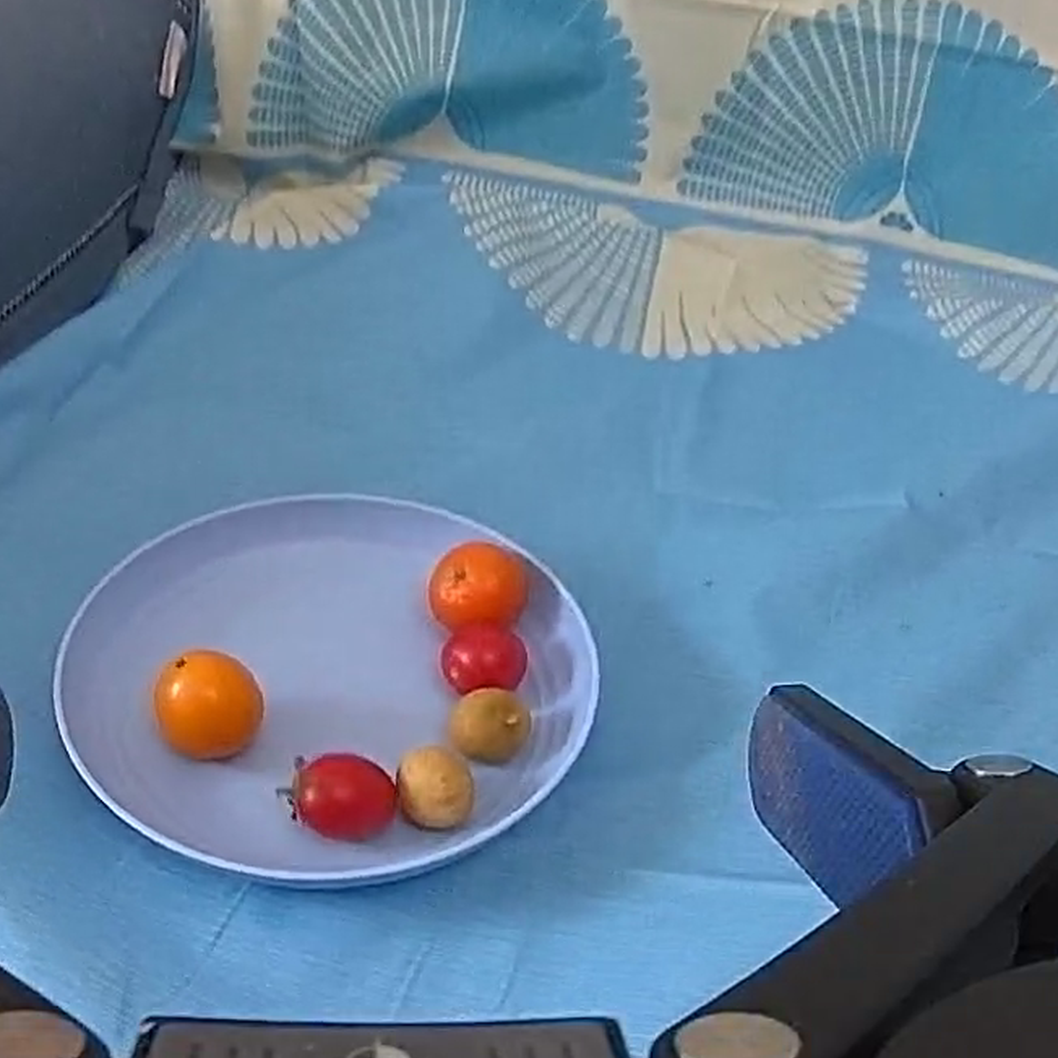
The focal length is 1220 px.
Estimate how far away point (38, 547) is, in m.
0.51
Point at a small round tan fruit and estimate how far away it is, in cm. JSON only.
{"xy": [437, 794], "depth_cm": 37.3}
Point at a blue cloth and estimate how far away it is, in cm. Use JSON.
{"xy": [860, 516], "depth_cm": 50.5}
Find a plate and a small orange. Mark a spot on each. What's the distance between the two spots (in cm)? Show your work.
Plate: pixel (310, 589), depth ≈ 47.6 cm
Small orange: pixel (202, 698), depth ≈ 39.6 cm
Gap across the image ≈ 4.1 cm
Depth gap = 47.6 - 39.6 = 8.0 cm
Distance = √(gap across the image² + depth gap²) = √(4.1² + 8.0²) = 9.0 cm
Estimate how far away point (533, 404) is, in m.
0.59
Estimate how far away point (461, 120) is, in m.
0.74
